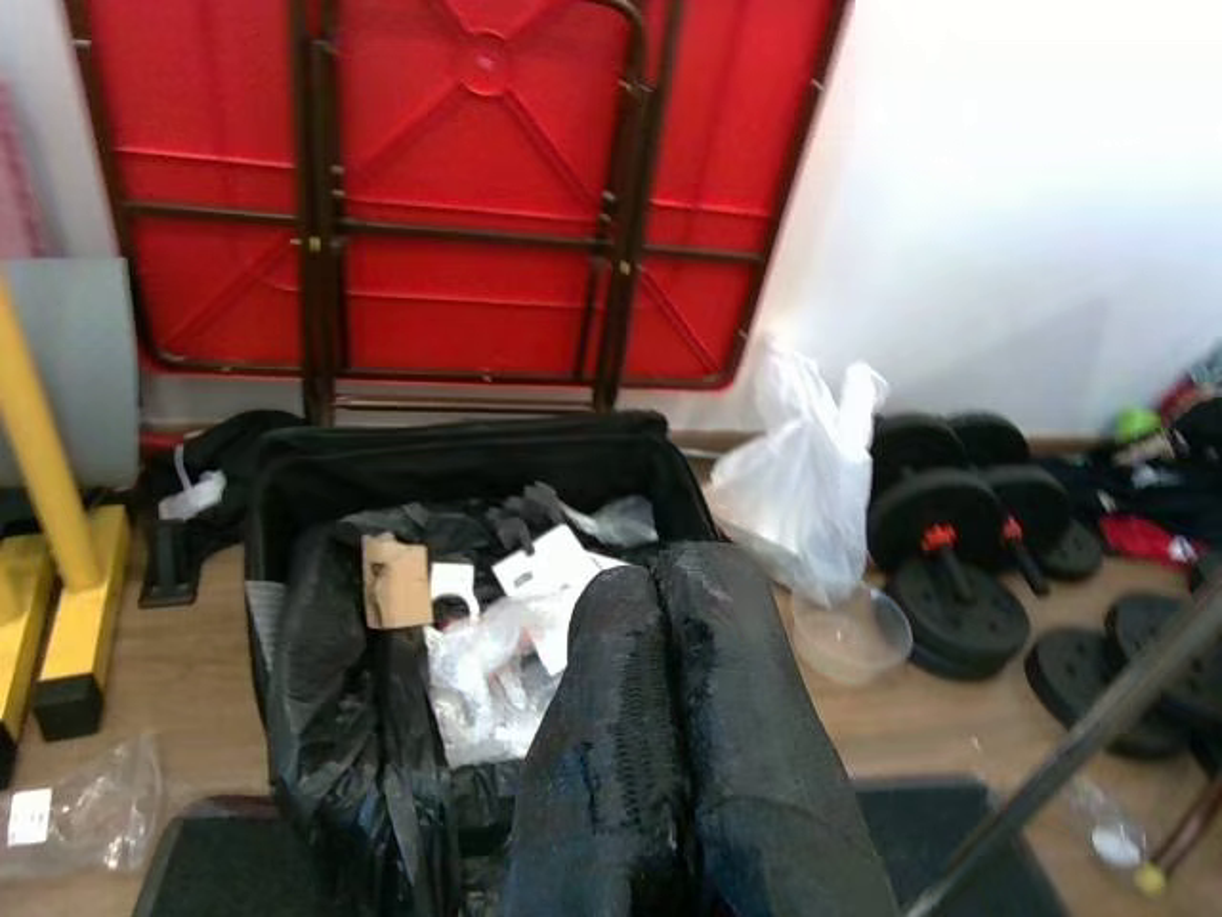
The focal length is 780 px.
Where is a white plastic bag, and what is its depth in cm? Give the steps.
Location: (787, 495)
Endpoints: (775, 577), (819, 375)
Apparent size = √((819 − 775)² + (577 − 375)²) = 207 px
Real size ≈ 31.8 cm
Distance = focal length × real size / apparent size = 780 × 31.8 / 207 = 119.8 cm
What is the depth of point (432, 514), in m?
0.872
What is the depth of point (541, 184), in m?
0.999
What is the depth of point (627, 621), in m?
0.085
